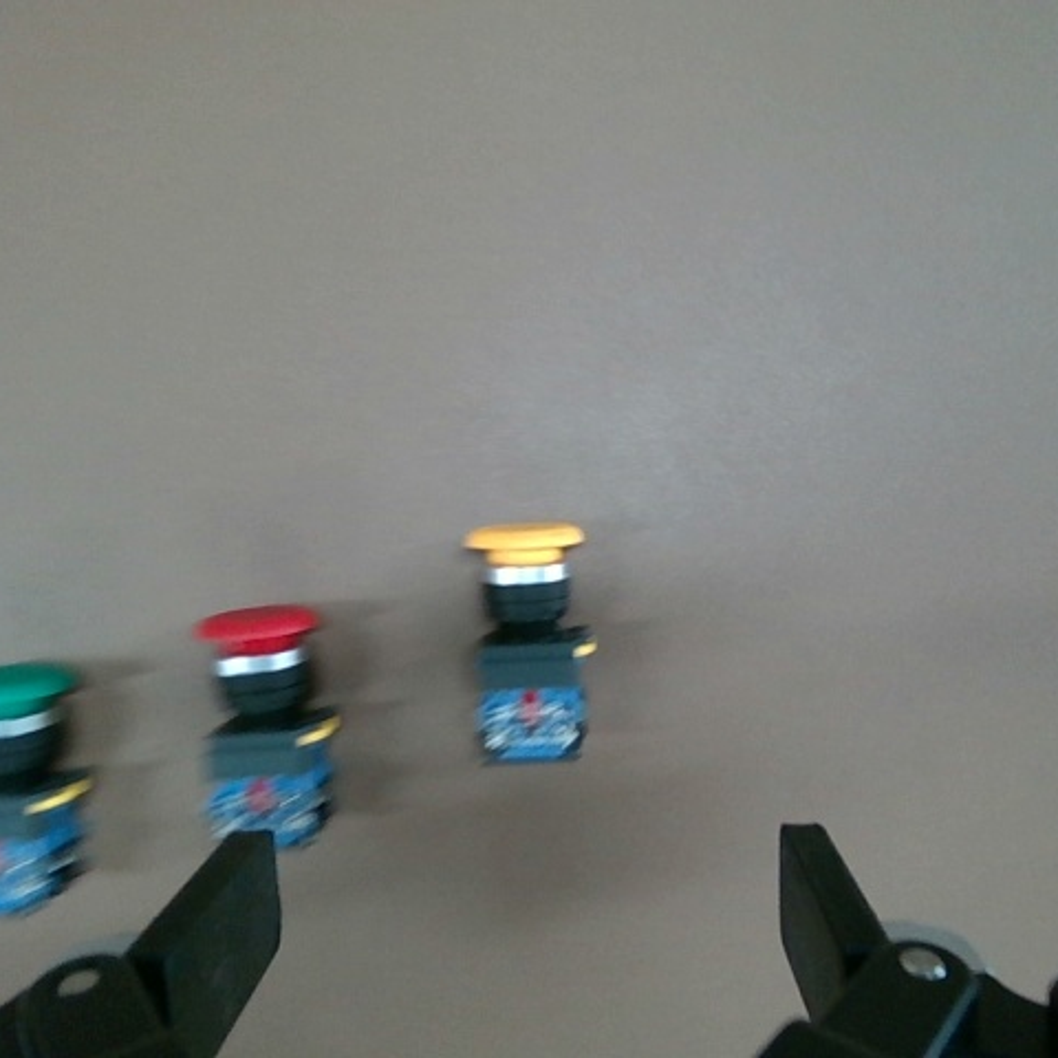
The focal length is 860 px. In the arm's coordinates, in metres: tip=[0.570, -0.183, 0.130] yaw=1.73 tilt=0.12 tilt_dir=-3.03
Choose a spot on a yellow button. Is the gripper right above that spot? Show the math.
Yellow button: at (530, 653)
Going straight down, the gripper lands at: (547, 710)
Gap right in the picture ≈ -0.006 m
Gap up in the picture ≈ 0.019 m
Picture right, in the arm's axes = (cos(yaw), sin(yaw)) = (cos(1.73), sin(1.73)) = (-0.159, 0.987)
Picture up, in the arm's axes = (-sin(yaw), cos(yaw)) = (-0.987, -0.159)
Move = gap right * picture right + gap up * picture up = -0.006 * (-0.159, 0.987) + 0.019 * (-0.987, -0.159) = (-0.018, -0.009) m
Target = tip + move = (0.570, -0.183) + (-0.018, -0.009) = (0.552, -0.192) m
Length of the move = sqrt((-0.018)^2 + (-0.009)^2) = 0.02012 m
Lined up (within 0.02 m)? 0.02012 >= 0.02, so no
